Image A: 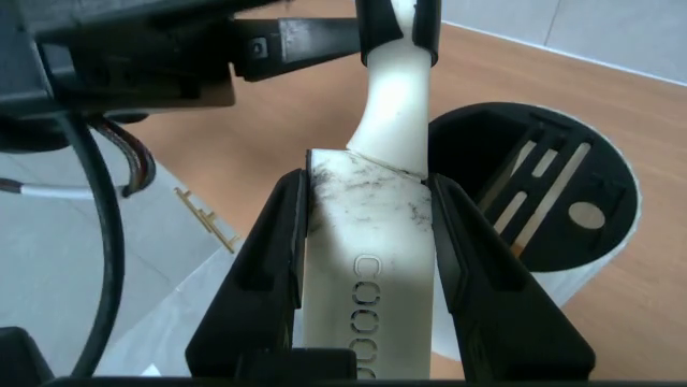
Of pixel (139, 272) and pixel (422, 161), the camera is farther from pixel (139, 272).
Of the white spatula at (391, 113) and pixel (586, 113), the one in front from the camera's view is the white spatula at (391, 113).
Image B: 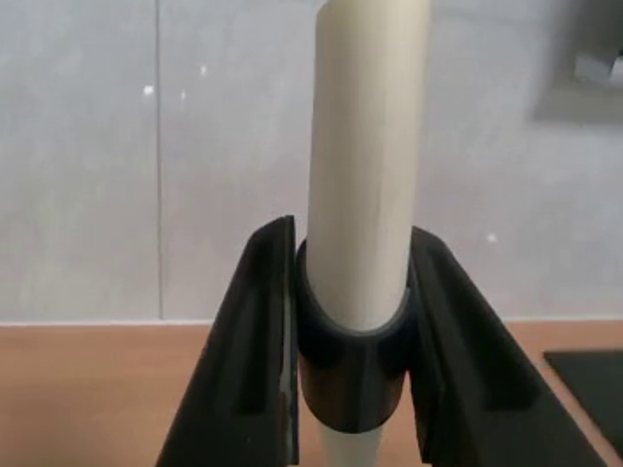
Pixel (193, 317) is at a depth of 779 millimeters.
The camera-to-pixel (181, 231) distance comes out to 717 millimeters.
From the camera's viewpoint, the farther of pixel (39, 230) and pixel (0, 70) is pixel (39, 230).
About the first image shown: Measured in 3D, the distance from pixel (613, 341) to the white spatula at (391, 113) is 381 millimeters.
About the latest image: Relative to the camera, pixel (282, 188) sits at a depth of 710 millimeters.
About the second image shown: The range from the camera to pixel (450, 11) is 639 millimeters.
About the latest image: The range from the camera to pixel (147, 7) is 579 millimeters.
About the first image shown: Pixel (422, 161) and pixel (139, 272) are 1252 millimeters apart.
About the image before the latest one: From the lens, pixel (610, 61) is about 573 millimeters away.
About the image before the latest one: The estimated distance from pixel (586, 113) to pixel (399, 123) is 565 millimeters.
